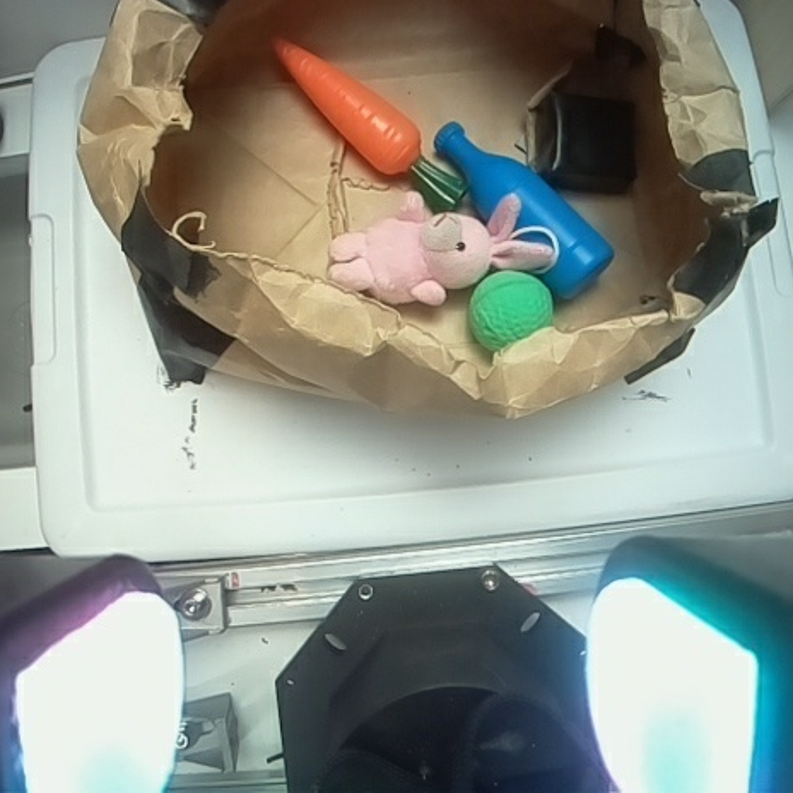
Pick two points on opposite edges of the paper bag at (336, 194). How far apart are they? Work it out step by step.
Real size ~ 22.8 cm
Opposite edges: (93, 194), (751, 194)
Size in pixels = 751 - 93 = 658 px
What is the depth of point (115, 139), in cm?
19.8
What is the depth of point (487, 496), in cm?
27.6
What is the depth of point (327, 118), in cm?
29.1
